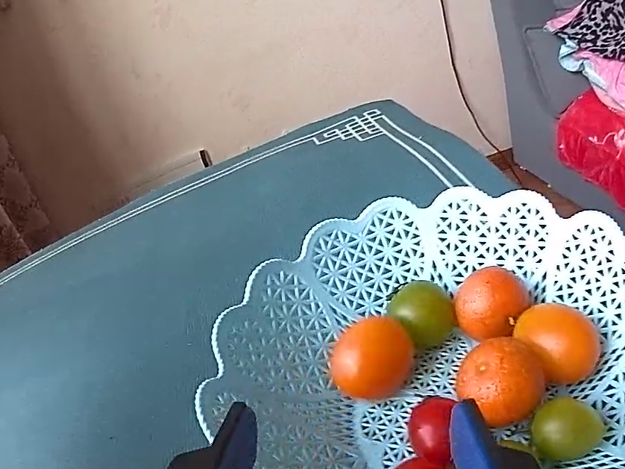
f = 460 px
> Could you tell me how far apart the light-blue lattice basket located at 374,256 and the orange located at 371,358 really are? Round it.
approx. 3 in
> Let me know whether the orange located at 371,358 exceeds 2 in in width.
nope
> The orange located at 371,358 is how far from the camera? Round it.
approx. 8 in
